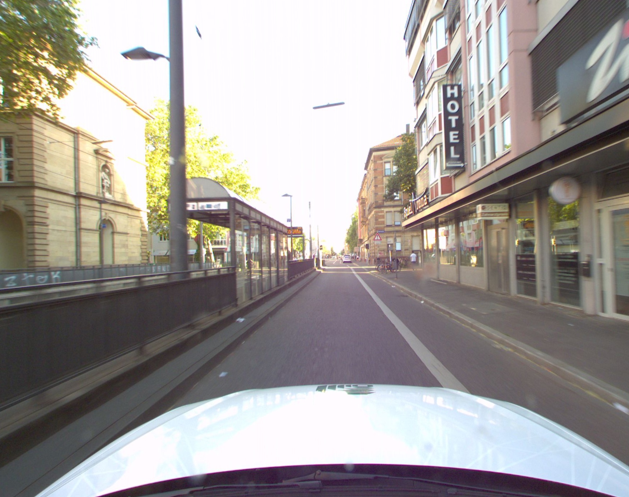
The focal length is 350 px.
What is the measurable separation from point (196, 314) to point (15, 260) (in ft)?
87.9

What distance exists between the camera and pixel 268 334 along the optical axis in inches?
274

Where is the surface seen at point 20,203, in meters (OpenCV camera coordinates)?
(-18.16, -2.73, 23.24)

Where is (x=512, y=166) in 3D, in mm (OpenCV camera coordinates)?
(4689, -1897, 7866)

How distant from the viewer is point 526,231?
9795 millimetres

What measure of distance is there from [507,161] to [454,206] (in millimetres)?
3586

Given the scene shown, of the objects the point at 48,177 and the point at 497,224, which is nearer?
the point at 497,224

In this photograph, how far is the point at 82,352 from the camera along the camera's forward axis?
3.43 metres

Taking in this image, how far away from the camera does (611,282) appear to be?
21.1ft

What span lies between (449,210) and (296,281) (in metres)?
8.47

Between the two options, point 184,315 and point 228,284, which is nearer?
point 184,315

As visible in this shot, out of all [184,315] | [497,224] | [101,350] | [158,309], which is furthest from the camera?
[497,224]

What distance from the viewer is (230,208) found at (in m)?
8.40

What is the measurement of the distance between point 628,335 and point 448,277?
1158cm

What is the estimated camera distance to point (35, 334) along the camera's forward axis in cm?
295

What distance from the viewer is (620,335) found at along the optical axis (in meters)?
5.38

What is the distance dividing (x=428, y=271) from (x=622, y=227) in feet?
47.7

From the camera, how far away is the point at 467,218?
1518 centimetres

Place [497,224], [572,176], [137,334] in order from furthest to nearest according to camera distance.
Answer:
[497,224], [572,176], [137,334]

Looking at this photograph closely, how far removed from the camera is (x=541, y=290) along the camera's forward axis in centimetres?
857

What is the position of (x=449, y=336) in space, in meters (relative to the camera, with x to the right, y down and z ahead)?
(2.59, 1.66, 6.42)

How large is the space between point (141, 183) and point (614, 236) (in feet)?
122
